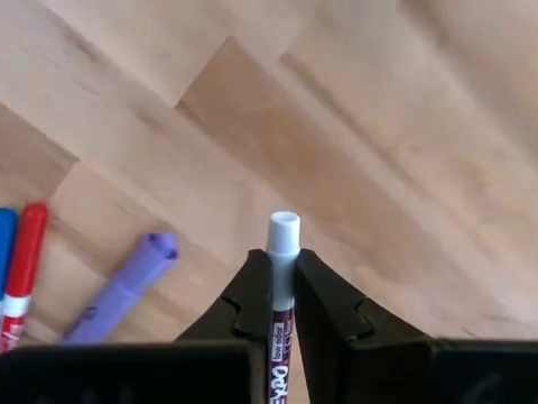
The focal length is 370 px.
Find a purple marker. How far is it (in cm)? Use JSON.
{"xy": [119, 288], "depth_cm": 17.5}
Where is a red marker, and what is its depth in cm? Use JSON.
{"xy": [18, 275], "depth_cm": 17.3}
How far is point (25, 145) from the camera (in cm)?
16.1
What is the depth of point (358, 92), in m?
0.163
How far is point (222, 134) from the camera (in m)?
0.166
